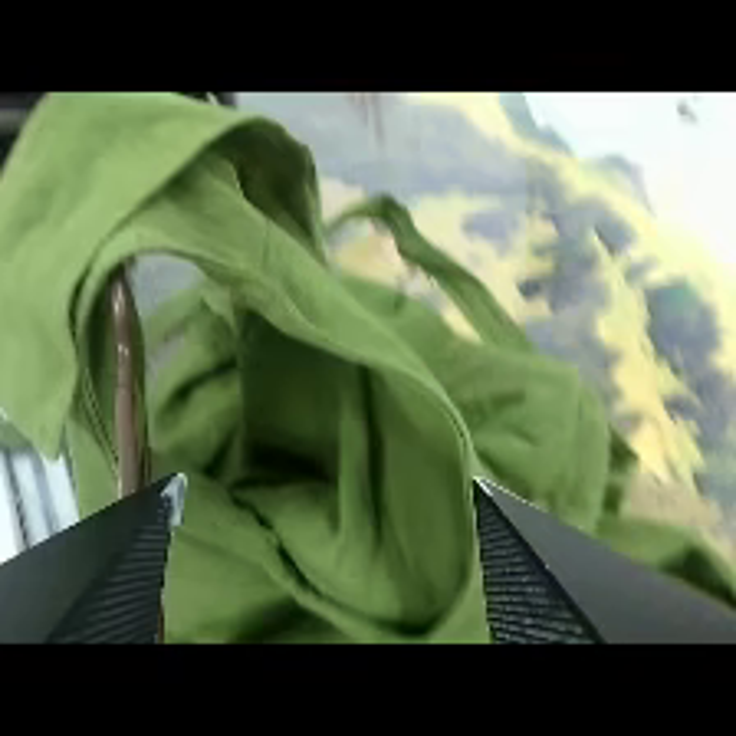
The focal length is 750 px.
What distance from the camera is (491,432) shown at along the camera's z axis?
37.0cm

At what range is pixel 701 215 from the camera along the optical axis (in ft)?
1.85

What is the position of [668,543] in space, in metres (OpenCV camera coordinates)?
(0.173, 0.067, 0.374)

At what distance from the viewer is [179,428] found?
497 mm

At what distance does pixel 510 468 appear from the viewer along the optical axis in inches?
13.80

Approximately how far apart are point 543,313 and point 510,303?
0.03m

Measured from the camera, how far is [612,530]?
1.258 feet

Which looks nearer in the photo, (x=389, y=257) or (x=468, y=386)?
(x=468, y=386)

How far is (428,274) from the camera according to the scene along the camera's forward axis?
613 mm

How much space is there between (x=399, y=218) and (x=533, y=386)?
29.6 centimetres

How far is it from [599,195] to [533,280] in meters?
0.09

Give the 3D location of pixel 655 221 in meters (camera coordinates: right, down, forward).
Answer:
(0.255, -0.142, 0.573)

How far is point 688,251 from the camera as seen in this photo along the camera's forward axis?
0.55 metres

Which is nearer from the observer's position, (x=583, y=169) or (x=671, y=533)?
(x=671, y=533)

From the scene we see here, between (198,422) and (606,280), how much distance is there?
324 millimetres

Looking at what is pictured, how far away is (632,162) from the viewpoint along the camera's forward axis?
0.60 m

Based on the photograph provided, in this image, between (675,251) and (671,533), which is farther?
(675,251)

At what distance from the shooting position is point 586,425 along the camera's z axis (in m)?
0.37

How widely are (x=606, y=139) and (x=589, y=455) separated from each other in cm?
37.0

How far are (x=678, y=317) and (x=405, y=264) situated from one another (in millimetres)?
210

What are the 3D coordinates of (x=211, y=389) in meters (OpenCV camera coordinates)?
(-0.073, -0.013, 0.516)
